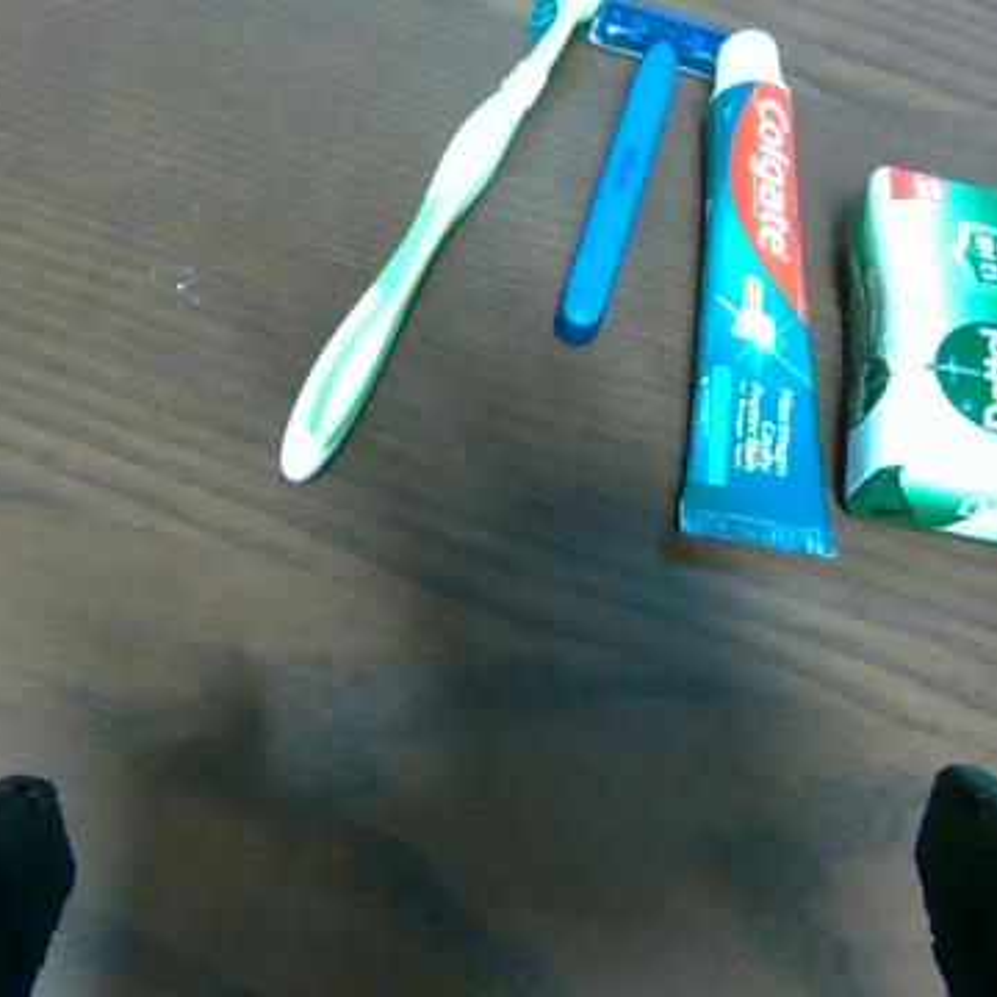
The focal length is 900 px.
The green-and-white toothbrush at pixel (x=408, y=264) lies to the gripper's left.
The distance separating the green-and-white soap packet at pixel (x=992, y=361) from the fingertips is 16 centimetres.
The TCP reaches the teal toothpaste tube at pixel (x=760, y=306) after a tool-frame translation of 7 centimetres to the right, 2 centimetres up and 13 centimetres forward.
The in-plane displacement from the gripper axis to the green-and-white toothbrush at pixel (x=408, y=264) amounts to 1 centimetre to the left and 3 centimetres up.
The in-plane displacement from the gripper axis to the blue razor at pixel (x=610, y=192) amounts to 3 centimetres to the right and 4 centimetres up.
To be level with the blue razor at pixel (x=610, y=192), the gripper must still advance 17 centimetres.
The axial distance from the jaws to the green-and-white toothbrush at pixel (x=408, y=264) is 14 centimetres.
